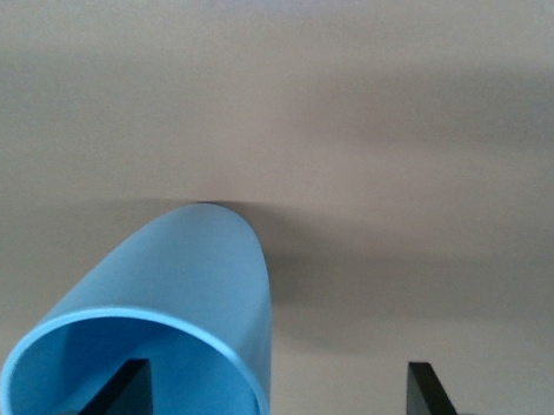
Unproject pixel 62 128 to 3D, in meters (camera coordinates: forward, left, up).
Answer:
(0.216, 0.098, 0.036)

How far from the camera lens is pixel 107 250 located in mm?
240

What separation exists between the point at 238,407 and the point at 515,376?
0.171 meters

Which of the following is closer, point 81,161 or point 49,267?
point 81,161

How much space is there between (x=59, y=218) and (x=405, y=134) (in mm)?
173

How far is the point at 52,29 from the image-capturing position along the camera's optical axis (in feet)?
0.655

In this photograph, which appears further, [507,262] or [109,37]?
[507,262]

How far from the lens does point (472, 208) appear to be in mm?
210

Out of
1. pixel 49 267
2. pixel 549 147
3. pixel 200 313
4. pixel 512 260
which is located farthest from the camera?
pixel 49 267

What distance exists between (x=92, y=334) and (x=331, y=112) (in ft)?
0.441

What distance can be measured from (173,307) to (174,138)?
0.106m

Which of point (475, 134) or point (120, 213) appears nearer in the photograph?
point (475, 134)

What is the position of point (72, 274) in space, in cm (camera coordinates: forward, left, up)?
(24.8, 10.7, -3.5)

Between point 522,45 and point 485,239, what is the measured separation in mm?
90

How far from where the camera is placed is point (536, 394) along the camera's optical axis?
0.818ft

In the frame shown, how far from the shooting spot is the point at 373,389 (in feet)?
0.851

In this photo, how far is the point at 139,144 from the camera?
21.5 centimetres

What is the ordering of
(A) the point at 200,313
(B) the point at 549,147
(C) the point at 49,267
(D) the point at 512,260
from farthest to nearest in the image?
(C) the point at 49,267 > (D) the point at 512,260 > (B) the point at 549,147 > (A) the point at 200,313

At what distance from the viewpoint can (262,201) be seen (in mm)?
220

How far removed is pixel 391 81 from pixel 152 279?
0.126 metres

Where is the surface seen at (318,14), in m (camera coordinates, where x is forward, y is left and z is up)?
(0.185, -0.017, 0.079)

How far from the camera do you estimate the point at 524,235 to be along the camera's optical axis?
21.2 cm

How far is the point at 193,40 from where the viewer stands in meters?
0.195
